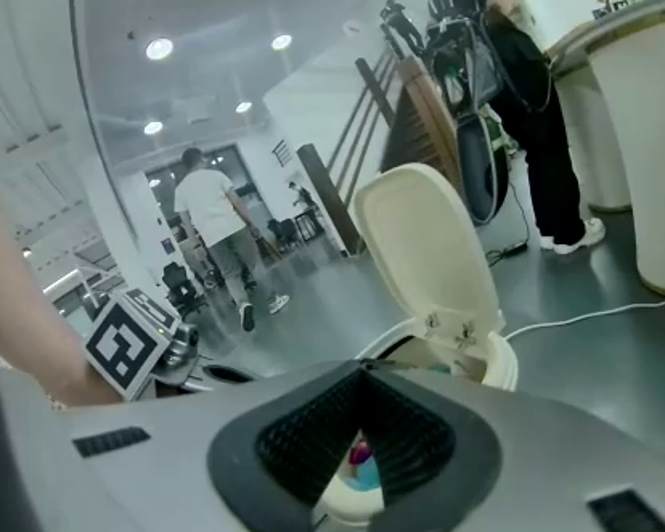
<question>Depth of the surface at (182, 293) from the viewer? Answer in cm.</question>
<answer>Roughly 492.7 cm.</answer>
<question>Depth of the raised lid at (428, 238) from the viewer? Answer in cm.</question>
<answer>Roughly 28.0 cm.</answer>
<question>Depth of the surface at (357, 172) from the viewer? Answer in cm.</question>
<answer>Roughly 302.9 cm.</answer>
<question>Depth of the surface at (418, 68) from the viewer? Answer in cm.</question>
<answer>Roughly 129.4 cm.</answer>
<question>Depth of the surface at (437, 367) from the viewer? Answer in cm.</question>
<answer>Roughly 41.2 cm.</answer>
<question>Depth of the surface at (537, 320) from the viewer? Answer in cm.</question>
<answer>Roughly 66.5 cm.</answer>
